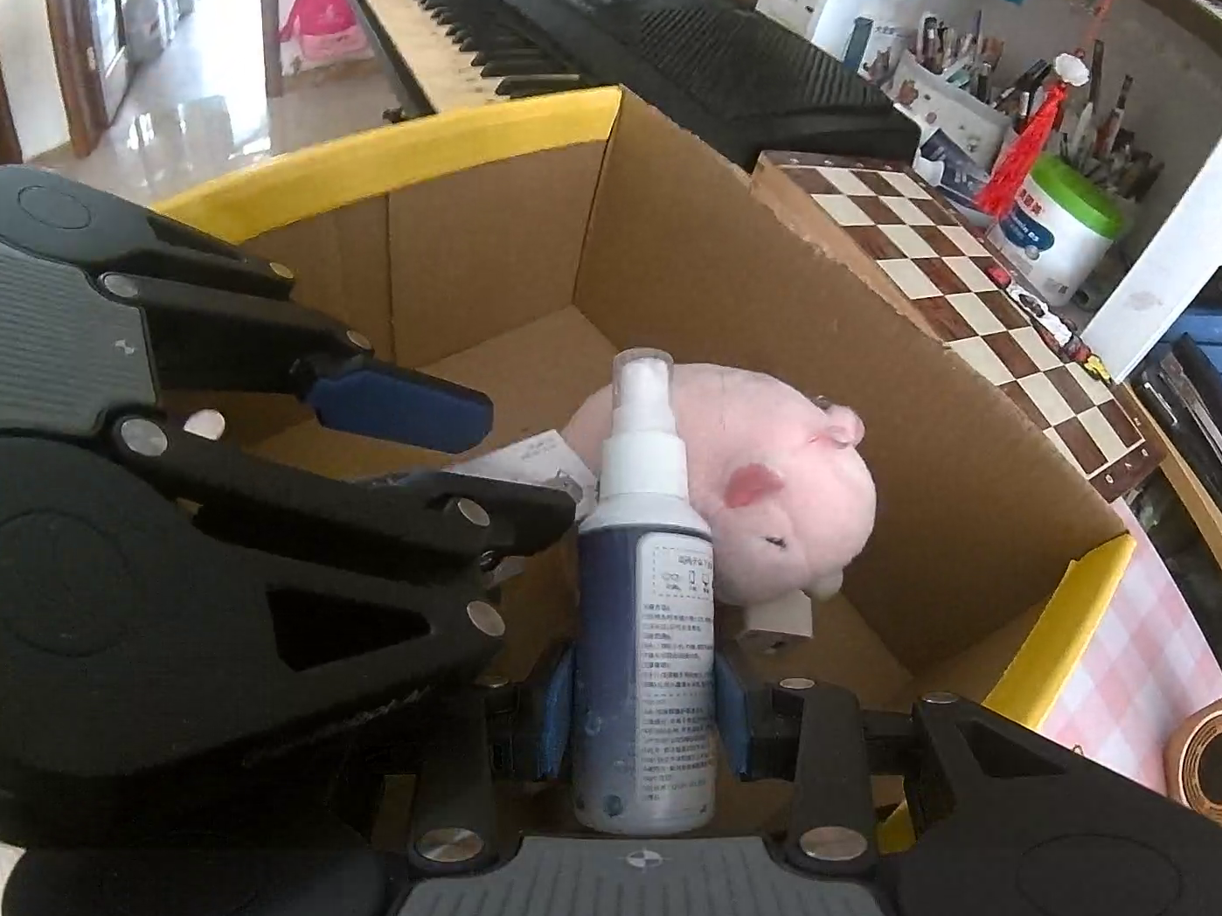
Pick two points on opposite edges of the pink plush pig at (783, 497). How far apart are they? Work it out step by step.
Real size ≈ 6.1 cm
Edge pixels: (761, 373), (799, 588)
Apparent size = √((799 - 761)² + (588 - 373)²) = 218 px
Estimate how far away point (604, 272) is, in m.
0.274
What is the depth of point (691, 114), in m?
0.397
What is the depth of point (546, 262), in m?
0.270
